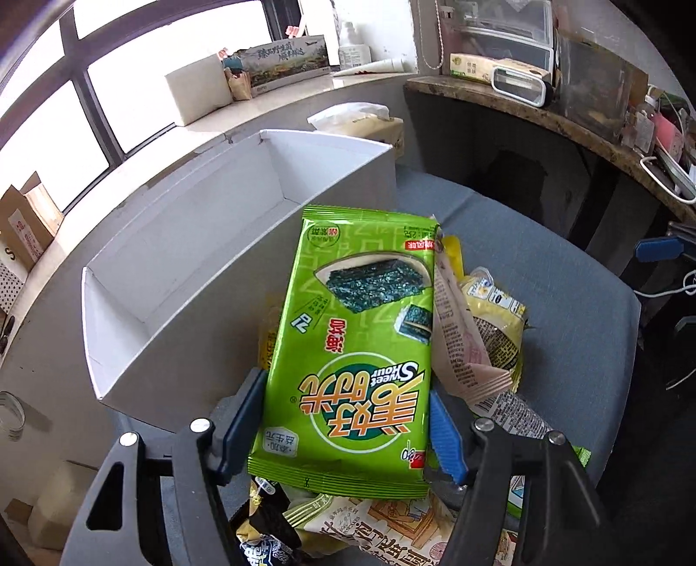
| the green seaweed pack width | 0.066 m |
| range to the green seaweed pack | 0.097 m |
